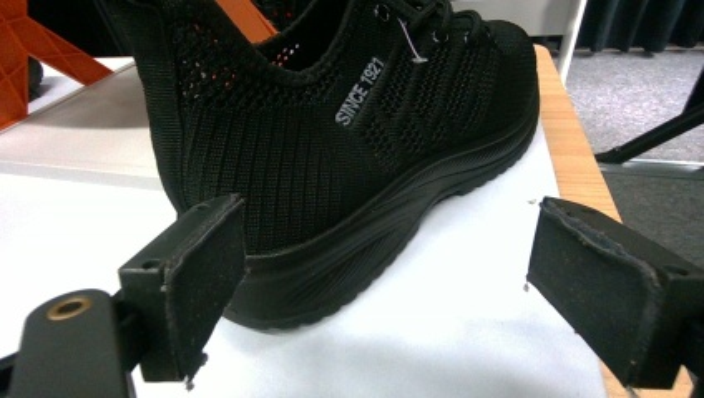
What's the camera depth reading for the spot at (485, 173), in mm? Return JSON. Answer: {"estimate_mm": 207}
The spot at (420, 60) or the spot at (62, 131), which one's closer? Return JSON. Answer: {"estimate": "spot at (420, 60)"}
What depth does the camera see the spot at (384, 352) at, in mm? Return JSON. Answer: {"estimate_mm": 140}
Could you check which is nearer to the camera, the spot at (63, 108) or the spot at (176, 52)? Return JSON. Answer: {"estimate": "spot at (176, 52)"}
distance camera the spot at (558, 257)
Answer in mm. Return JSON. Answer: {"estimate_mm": 86}
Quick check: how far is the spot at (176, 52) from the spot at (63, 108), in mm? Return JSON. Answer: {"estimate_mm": 336}
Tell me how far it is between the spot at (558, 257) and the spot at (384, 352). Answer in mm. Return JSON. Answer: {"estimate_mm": 80}
